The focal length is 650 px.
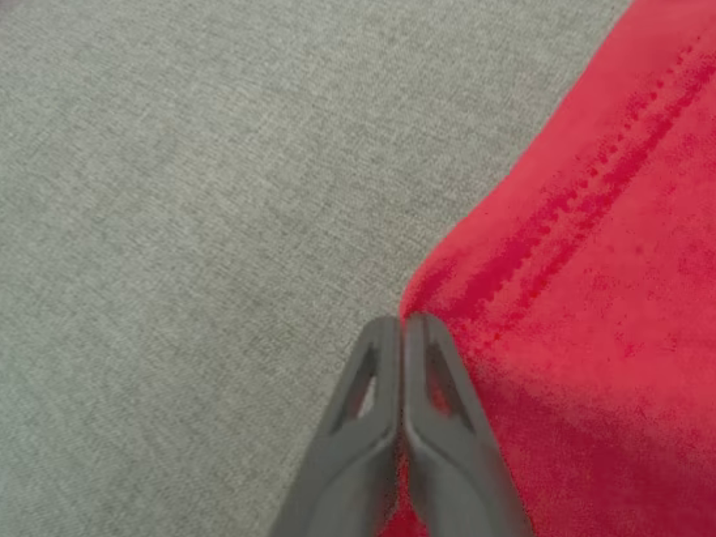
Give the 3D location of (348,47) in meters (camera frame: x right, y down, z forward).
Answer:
(-0.002, -0.065, 0.197)

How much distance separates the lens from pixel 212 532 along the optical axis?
5.59 inches

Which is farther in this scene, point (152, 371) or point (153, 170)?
point (153, 170)

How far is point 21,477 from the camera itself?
0.171 metres

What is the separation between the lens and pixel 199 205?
18.7cm

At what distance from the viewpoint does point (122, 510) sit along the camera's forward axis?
15.4 cm

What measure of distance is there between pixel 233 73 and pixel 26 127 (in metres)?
0.082

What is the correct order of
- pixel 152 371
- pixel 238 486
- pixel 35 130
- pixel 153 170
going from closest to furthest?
pixel 238 486, pixel 152 371, pixel 153 170, pixel 35 130

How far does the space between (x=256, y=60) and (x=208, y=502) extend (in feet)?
0.436

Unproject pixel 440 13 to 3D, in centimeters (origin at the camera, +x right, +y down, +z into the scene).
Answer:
(2.5, -7.4, 19.0)

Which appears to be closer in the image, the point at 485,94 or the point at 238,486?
the point at 238,486

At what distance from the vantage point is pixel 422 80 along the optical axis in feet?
0.589

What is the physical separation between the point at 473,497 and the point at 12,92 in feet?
0.807

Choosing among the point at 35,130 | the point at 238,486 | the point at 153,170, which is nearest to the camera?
the point at 238,486

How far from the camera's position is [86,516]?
15.7 centimetres

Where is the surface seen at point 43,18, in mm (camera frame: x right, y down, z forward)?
(-122, -97, 270)

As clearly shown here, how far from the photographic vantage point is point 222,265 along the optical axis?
174 millimetres

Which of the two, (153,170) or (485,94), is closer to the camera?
(485,94)

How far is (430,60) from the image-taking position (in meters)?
0.182

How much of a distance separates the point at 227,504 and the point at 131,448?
0.107ft

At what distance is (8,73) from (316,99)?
5.50 inches

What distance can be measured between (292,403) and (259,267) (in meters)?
0.039

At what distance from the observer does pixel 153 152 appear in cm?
20.5
